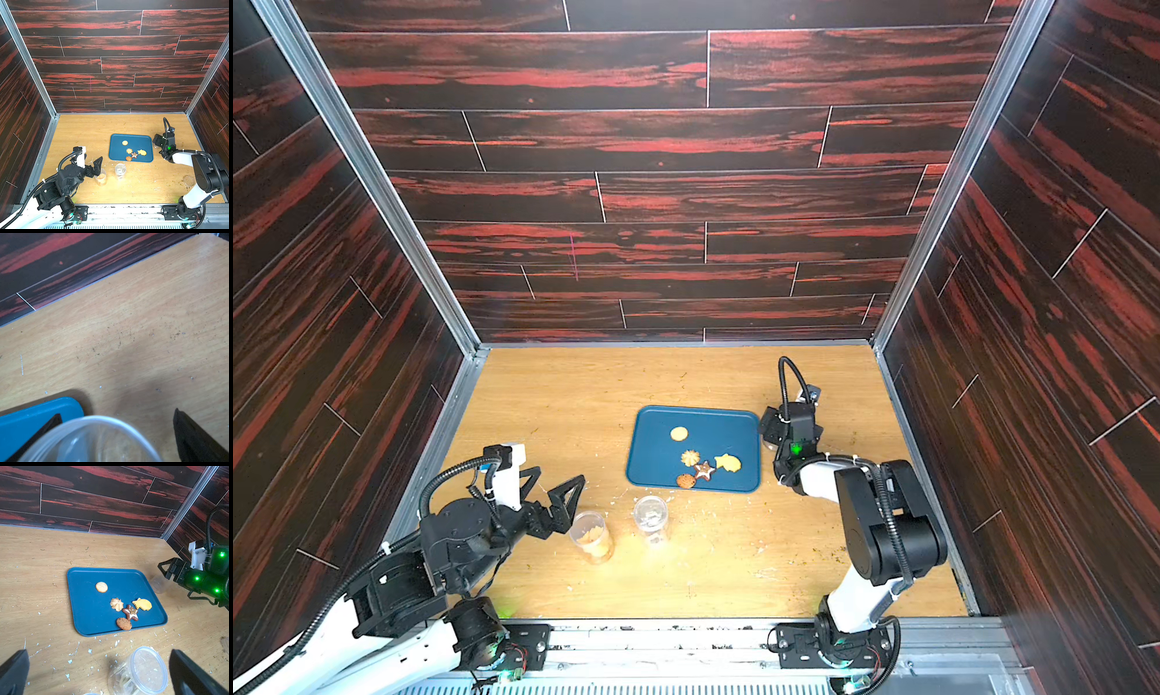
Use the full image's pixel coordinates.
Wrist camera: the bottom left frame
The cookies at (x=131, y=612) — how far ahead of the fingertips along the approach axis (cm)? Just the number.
27.2
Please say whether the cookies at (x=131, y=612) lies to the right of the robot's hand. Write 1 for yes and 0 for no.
1
